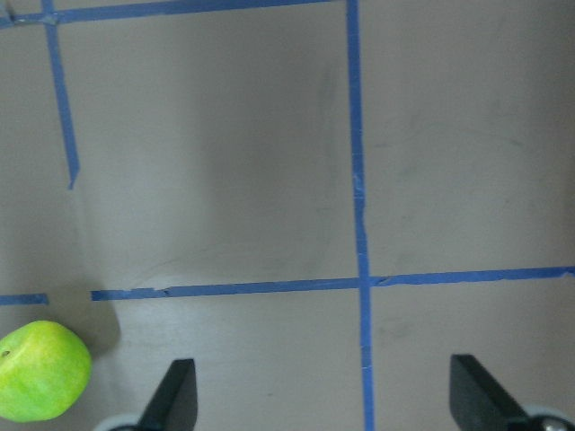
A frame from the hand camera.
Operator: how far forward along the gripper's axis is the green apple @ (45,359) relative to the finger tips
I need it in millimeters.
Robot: 167 mm in the pointing direction.
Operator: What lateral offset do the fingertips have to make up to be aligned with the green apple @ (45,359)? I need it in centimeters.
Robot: About 20.9 cm left, I think.
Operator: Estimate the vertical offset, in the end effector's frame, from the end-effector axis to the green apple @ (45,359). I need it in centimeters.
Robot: Move the gripper 7.8 cm down.
